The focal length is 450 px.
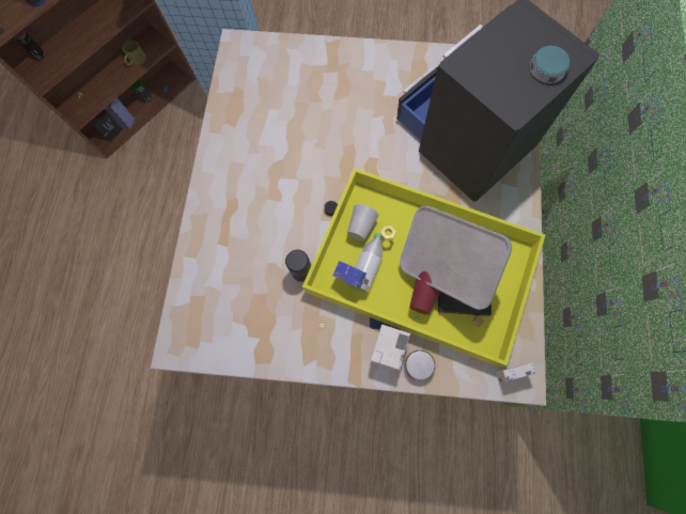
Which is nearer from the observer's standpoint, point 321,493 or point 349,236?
point 349,236

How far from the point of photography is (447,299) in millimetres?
1306

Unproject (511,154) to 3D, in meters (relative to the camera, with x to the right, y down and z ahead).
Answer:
(0.459, -0.279, 1.219)

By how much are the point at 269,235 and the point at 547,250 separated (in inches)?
41.55

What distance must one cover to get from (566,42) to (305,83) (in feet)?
2.733

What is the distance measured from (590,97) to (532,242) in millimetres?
539

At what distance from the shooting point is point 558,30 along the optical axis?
3.632ft

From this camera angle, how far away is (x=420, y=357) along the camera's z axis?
4.125 feet

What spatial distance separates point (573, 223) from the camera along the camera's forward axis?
1.506 m

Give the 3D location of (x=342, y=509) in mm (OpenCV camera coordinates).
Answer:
(-1, 1121, 2009)

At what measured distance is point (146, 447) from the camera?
2.123 metres

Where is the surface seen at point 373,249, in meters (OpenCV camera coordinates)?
(0.090, -0.022, 1.320)

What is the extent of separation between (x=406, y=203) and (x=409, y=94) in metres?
0.335

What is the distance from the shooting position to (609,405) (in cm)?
118.7

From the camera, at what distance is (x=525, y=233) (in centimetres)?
132.3

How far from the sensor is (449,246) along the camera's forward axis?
122.8cm

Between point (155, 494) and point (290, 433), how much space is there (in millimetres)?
649

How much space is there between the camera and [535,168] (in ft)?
4.743

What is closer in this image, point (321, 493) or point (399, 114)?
point (399, 114)

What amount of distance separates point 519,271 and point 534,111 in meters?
0.496
